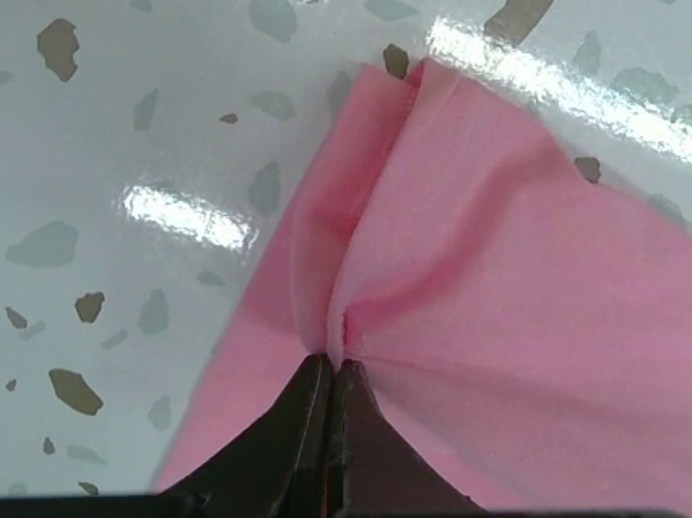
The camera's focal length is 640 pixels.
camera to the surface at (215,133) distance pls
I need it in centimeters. 19.4 cm
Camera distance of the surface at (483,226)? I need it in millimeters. 191 mm
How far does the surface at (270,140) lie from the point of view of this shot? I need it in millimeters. 194 mm
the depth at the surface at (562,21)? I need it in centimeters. 18.1 cm
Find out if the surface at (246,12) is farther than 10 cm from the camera yes
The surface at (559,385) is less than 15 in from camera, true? yes
